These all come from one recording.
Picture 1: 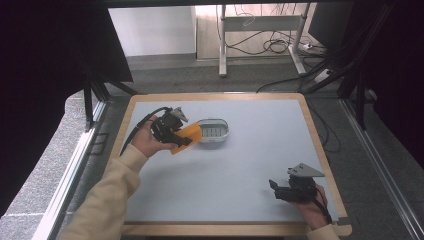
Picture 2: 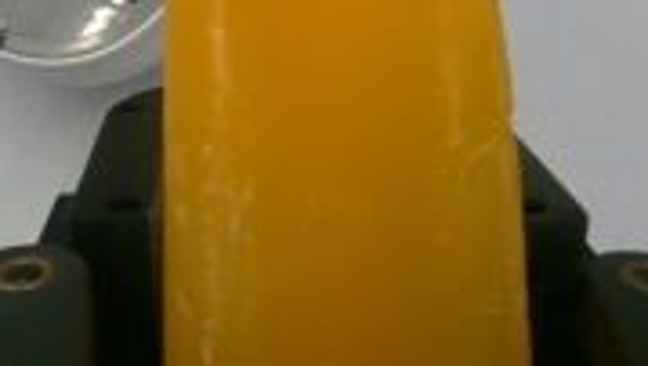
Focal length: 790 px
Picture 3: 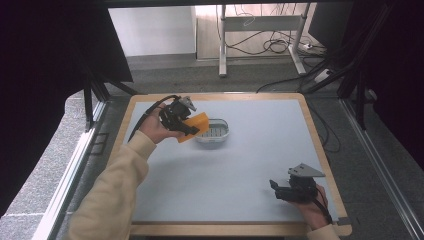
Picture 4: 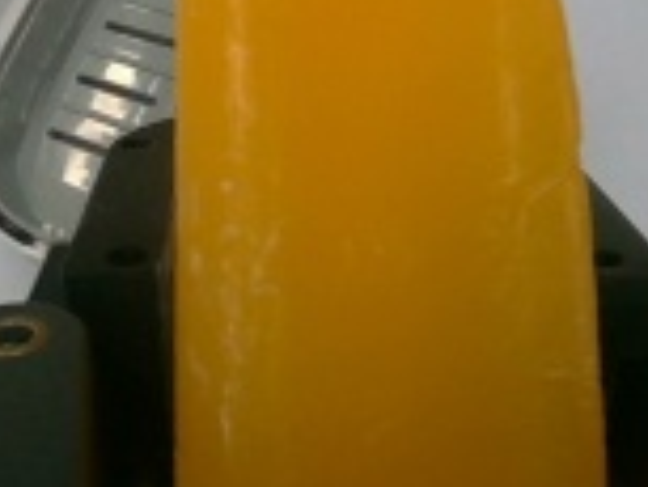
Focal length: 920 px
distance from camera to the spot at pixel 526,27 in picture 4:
7.8 cm
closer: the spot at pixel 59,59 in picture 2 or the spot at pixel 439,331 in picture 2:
The spot at pixel 439,331 in picture 2
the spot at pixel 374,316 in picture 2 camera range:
7.3 cm
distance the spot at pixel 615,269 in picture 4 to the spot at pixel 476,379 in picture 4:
2.0 cm
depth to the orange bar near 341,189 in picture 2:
7.4 cm
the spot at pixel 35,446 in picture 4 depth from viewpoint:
6.4 cm
